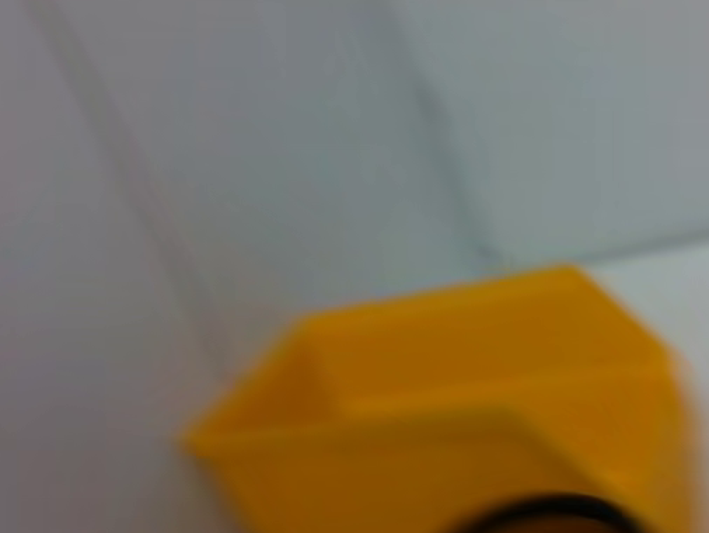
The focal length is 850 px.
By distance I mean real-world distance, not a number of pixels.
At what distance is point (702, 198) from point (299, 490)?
485 mm

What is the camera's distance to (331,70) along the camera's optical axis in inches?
26.88

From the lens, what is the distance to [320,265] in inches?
23.94

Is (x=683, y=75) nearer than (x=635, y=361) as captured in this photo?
No

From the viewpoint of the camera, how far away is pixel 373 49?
0.759m

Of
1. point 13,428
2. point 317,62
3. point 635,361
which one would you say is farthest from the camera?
point 317,62

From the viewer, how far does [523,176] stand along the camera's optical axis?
77.9cm

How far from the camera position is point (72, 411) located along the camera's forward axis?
1.303 feet

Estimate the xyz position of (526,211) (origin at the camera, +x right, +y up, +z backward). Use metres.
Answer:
(0.160, 0.052, -0.793)

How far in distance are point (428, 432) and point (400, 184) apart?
1.364 ft

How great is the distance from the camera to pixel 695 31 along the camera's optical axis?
676 mm

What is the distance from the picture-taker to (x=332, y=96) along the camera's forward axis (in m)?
0.677

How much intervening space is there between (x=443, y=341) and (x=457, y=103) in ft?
1.134

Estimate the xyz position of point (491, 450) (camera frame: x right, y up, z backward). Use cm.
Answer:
(5.6, -7.5, -35.0)

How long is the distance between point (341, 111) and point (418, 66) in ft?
0.405

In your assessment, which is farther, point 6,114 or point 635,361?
point 635,361

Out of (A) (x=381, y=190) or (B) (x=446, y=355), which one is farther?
(A) (x=381, y=190)

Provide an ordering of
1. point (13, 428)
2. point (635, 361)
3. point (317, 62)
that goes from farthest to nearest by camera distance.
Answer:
point (317, 62)
point (635, 361)
point (13, 428)

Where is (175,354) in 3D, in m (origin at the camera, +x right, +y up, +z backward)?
(-0.096, -0.047, -0.463)

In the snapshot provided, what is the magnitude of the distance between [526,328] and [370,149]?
11.54 inches

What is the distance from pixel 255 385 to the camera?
498 millimetres

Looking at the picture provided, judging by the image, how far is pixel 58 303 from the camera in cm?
40.3

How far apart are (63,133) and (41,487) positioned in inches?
6.70
